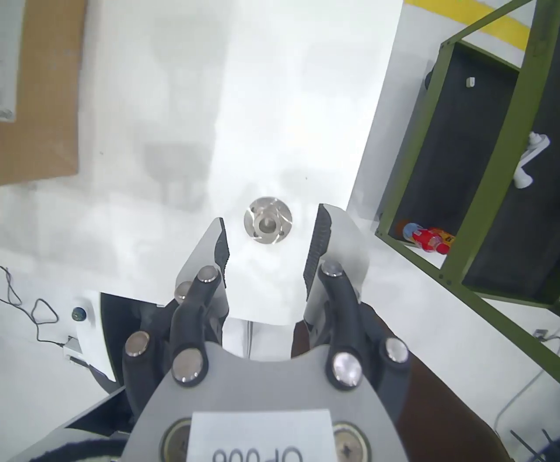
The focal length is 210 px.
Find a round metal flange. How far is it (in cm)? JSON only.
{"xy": [267, 220], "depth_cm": 23.2}
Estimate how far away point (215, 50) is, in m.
0.199
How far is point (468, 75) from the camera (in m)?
0.600
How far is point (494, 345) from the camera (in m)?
1.094
